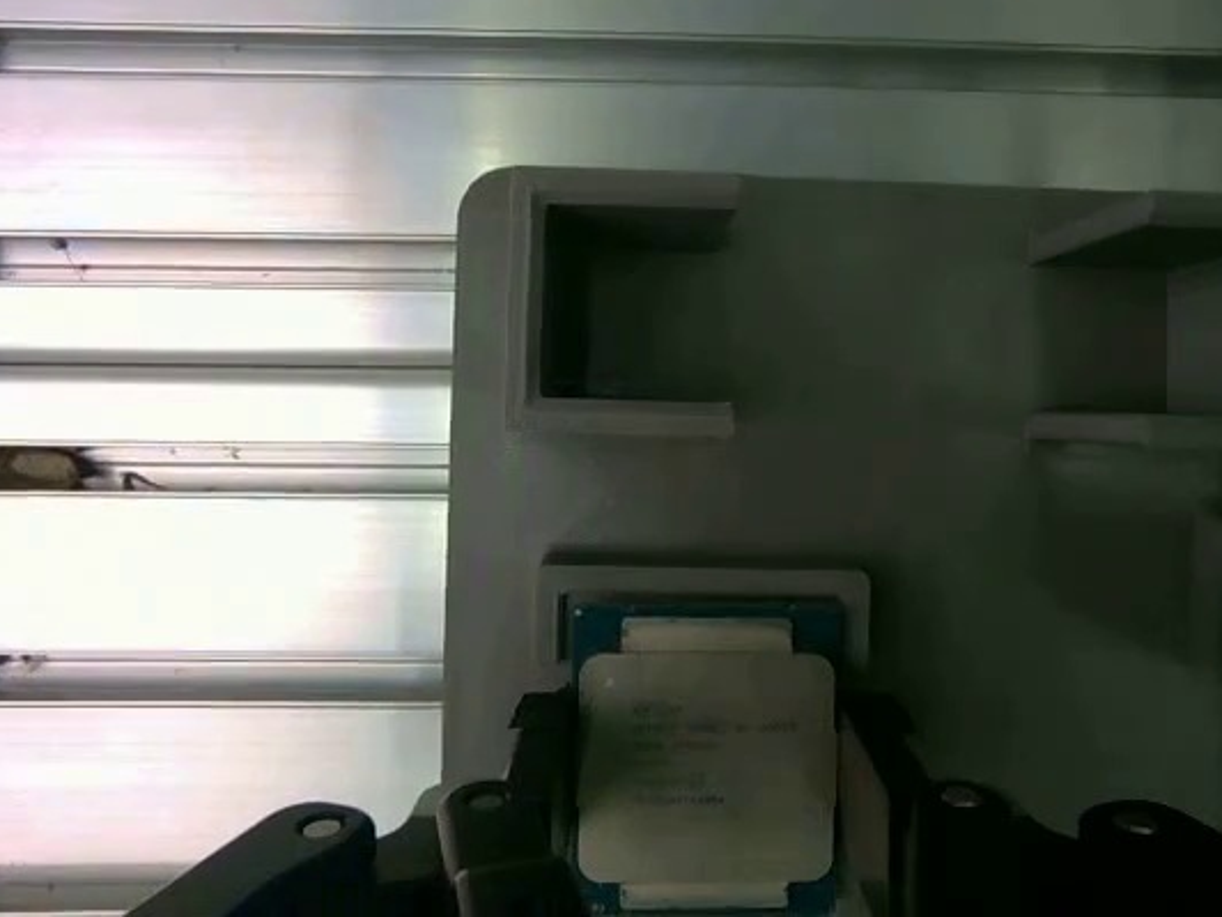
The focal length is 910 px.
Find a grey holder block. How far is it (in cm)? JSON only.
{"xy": [1216, 302], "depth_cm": 15.7}
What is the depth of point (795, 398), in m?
0.17
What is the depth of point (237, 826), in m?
0.17
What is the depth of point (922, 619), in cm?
17.0
